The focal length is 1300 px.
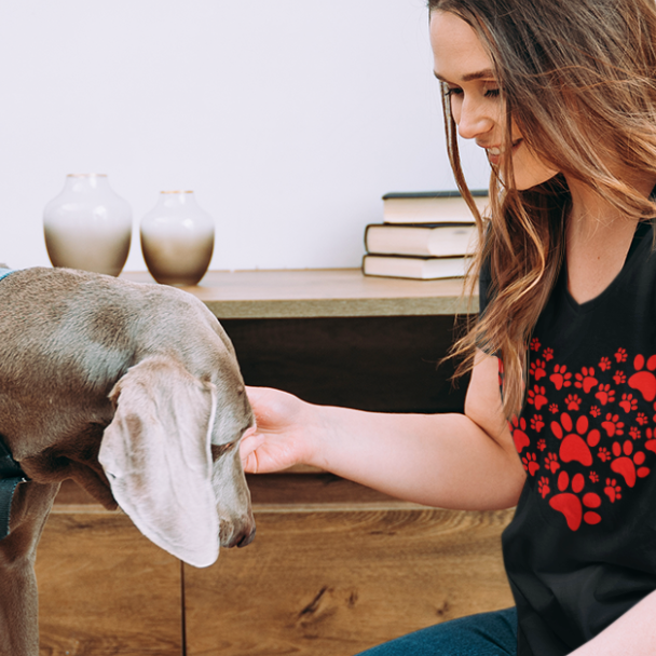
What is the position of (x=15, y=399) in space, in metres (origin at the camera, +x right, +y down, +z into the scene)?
(-0.30, 0.07, 1.24)

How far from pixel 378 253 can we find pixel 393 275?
0.05 metres

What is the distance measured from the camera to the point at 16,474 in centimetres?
129

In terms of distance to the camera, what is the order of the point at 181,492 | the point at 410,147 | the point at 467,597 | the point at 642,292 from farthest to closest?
the point at 410,147
the point at 467,597
the point at 642,292
the point at 181,492

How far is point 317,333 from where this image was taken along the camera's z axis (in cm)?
232

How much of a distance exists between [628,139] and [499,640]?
0.63 meters

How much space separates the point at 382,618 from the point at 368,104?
92 cm

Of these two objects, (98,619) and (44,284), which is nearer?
(44,284)

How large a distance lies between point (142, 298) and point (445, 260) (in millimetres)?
892

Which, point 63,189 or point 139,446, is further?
point 63,189

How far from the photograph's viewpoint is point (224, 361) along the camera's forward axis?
1.22m

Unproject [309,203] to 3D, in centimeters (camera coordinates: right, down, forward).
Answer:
(-3, -22, 237)

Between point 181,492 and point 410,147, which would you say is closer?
point 181,492

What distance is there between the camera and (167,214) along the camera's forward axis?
6.91 feet

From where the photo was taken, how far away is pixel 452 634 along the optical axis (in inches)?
61.1

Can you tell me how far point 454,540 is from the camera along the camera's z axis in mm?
1966

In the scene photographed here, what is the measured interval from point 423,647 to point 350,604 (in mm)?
451

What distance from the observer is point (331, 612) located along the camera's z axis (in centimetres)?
198

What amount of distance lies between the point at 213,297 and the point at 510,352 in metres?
0.64

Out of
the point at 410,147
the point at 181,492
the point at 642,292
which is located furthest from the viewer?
the point at 410,147

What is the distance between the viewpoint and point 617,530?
4.25ft

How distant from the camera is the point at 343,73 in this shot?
2345 millimetres

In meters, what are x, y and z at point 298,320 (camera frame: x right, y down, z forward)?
(-0.05, -0.01, 2.31)
